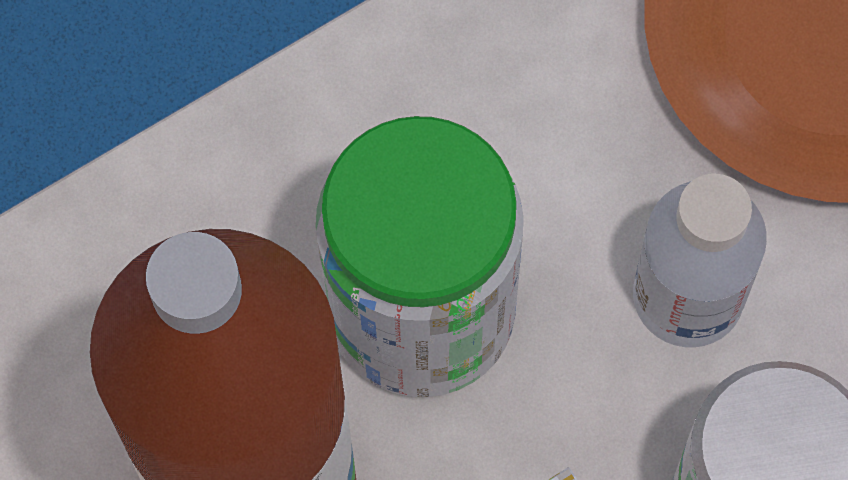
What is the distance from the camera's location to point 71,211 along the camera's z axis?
3.720 feet

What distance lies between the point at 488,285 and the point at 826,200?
0.20 meters

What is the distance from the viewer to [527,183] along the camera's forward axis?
3.729 ft

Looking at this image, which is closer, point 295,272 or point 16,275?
point 295,272

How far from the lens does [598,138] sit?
1144mm

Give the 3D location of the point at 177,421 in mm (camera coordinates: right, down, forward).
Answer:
(-85, 63, 841)

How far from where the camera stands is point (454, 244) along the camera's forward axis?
38.49 inches

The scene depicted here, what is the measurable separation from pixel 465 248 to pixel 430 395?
0.447 feet

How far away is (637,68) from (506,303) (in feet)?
0.57

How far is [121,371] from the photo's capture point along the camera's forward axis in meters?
0.85

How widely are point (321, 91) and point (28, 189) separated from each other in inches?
32.13

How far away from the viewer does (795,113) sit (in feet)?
3.75

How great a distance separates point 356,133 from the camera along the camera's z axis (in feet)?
3.76

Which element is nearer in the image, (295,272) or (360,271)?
(295,272)

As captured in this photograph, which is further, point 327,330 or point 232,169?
point 232,169

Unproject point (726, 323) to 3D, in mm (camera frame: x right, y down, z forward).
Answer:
(135, 37, 1088)

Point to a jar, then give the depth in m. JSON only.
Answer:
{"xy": [420, 255], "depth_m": 0.976}

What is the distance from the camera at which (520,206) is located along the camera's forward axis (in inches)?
39.50
